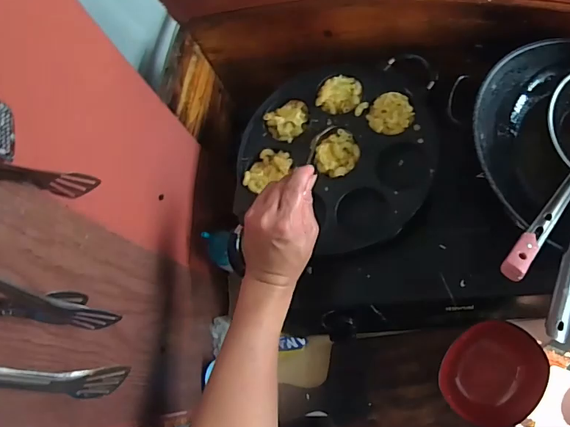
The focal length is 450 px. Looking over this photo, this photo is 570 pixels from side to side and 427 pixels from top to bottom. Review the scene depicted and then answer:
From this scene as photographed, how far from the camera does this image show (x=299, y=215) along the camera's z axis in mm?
472

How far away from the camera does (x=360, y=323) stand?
0.636 metres

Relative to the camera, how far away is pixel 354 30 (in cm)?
62.6

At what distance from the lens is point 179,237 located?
0.634m

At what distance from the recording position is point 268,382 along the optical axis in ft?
1.477

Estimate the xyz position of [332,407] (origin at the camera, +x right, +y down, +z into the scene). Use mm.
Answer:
(60, 299, 663)

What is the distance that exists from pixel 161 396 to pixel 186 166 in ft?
1.018

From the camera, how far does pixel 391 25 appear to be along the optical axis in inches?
23.55

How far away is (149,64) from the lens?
0.716 metres

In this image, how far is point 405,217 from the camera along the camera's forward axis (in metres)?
0.560

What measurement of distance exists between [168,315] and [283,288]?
7.71 inches

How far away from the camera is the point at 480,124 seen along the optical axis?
51.1 cm

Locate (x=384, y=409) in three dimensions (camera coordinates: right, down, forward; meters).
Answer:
(0.138, 0.297, 0.631)

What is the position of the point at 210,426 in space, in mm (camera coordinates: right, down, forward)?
(-86, 196, 406)
